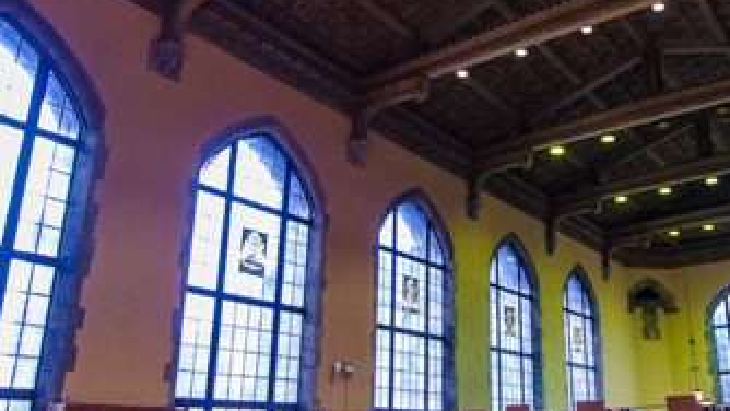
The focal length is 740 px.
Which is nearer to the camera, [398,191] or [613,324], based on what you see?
[398,191]

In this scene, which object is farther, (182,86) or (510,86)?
(510,86)

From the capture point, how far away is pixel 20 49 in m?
7.93

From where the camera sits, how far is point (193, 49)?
9255mm

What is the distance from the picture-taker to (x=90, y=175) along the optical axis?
7956 mm

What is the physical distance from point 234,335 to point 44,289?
228cm

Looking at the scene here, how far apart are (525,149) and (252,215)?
520 centimetres

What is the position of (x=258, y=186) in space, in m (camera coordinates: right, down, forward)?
(-1.31, -0.24, 9.85)

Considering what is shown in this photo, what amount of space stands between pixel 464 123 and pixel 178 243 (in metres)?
6.04

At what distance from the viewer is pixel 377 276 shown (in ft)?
36.6

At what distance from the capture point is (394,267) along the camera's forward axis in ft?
37.9

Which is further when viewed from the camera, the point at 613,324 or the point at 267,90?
the point at 613,324

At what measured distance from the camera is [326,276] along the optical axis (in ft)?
33.6

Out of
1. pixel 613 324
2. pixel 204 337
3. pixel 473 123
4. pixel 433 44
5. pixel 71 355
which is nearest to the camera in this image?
pixel 71 355

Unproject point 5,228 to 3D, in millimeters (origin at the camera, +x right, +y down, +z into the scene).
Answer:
(-3280, 208, 7499)

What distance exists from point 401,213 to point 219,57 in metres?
3.96

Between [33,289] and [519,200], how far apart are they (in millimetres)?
9350

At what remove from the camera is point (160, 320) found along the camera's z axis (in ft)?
27.0

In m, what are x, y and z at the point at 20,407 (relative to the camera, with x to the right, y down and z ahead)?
(-3.04, 1.82, 7.28)

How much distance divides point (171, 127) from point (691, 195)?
12.0m

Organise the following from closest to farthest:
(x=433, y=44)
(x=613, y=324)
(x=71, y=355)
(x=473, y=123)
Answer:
(x=71, y=355) → (x=433, y=44) → (x=473, y=123) → (x=613, y=324)

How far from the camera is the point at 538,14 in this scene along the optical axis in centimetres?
913

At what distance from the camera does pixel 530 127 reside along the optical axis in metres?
12.9
